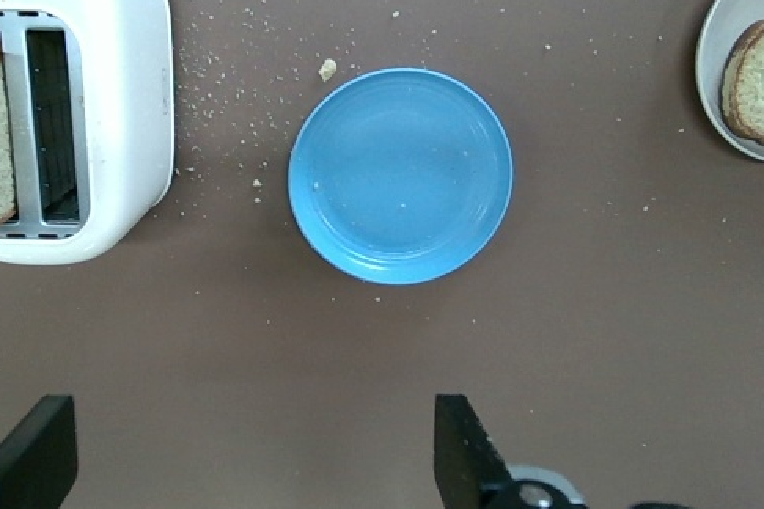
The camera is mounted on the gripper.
Across the image, toward the toaster, which way does the blue plate at (401,178) need to go? Left or right? Answer: left
To land on the toaster, should the blue plate at (401,178) move up or down on screen? Answer: up
